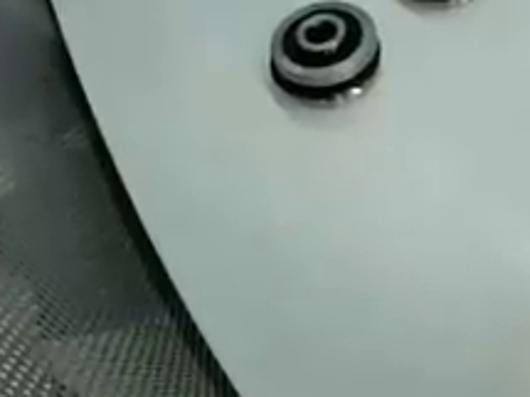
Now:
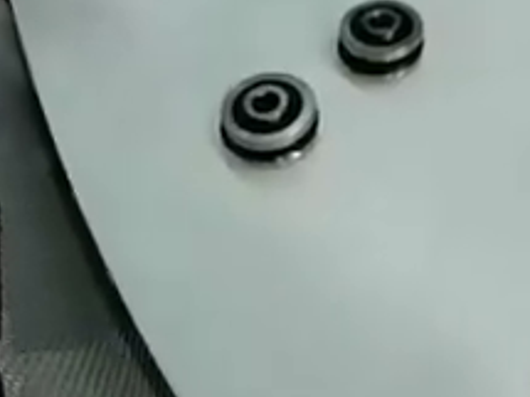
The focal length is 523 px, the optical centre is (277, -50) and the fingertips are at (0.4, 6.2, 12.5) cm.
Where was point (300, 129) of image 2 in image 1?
[360, 61]
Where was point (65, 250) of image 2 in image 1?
[105, 223]
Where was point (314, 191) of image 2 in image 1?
[375, 131]
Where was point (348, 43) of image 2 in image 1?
out of view
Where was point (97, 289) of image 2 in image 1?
[141, 264]
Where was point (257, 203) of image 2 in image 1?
[313, 146]
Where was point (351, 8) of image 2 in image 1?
out of view
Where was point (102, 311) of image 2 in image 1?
[146, 287]
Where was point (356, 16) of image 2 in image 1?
out of view
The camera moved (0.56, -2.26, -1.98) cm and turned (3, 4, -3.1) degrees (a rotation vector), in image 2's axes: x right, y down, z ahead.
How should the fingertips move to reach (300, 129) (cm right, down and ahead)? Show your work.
Match in image 1: (360, 61)
Lens distortion: too large to triangulate
Depth by eye ≈ 21.1 cm
Right of the camera ≈ 1.0 cm
Down from the camera ≈ 7.5 cm
Offset = (right, down, depth) - fingertips = (1.0, 7.5, 21.1) - (0.4, 6.2, 12.5) = (0.6, 1.3, 8.6) cm
Between the fingers? no
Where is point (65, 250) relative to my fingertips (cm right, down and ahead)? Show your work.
Match in image 1: (105, 223)
Lens distortion: too large to triangulate
Depth by eye ≈ 19.2 cm
Right of the camera ≈ -9.5 cm
Down from the camera ≈ 13.4 cm
Offset = (right, down, depth) - fingertips = (-9.5, 13.4, 19.2) - (0.4, 6.2, 12.5) = (-9.9, 7.2, 6.7) cm
Between the fingers? no
